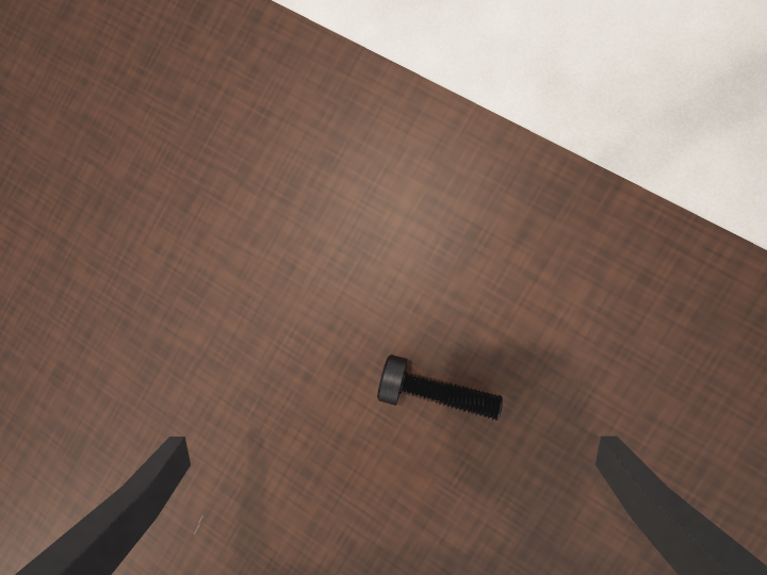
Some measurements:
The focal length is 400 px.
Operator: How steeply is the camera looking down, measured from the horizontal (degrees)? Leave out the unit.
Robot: 82
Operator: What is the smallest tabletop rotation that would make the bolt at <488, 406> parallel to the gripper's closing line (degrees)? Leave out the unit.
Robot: 14
